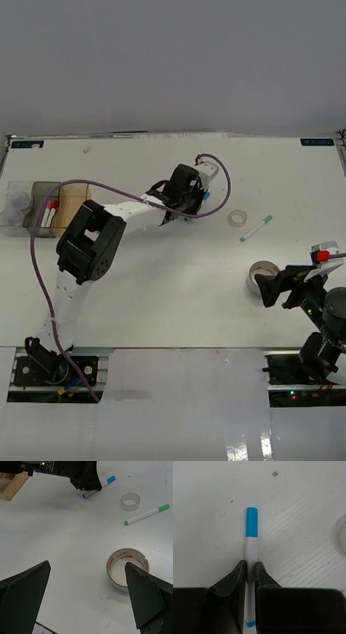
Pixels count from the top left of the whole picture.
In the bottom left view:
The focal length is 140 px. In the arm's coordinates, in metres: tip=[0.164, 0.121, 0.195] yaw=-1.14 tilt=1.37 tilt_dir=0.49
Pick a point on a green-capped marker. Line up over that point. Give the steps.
Green-capped marker: at (146, 514)
Where the gripper would land: (110, 595)
Gap right in the picture: about 0.105 m
Gap up in the picture: about 0.196 m
Picture right, in the arm's axes = (cos(yaw), sin(yaw)) = (cos(-1.14), sin(-1.14)) = (0.418, -0.909)
Picture up, in the arm's axes = (-sin(yaw), cos(yaw)) = (0.909, 0.418)
Move = gap right * picture right + gap up * picture up = 0.105 * (0.418, -0.909) + 0.196 * (0.909, 0.418) = (0.222, -0.014) m
Target = tip + move = (0.164, 0.121) + (0.222, -0.014) = (0.386, 0.107) m
Length of the move = sqrt(0.222^2 + (-0.014)^2) = 0.222 m
Lined up already (within 0.02 m)? 0.222 >= 0.02, so no
